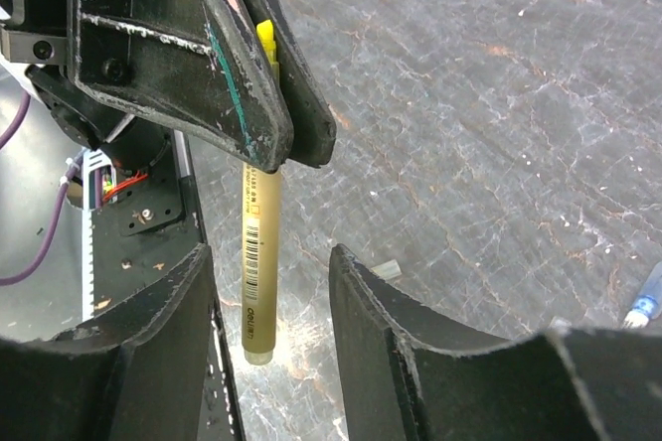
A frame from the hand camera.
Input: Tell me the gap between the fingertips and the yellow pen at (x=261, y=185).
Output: Looks like 1.5 inches.
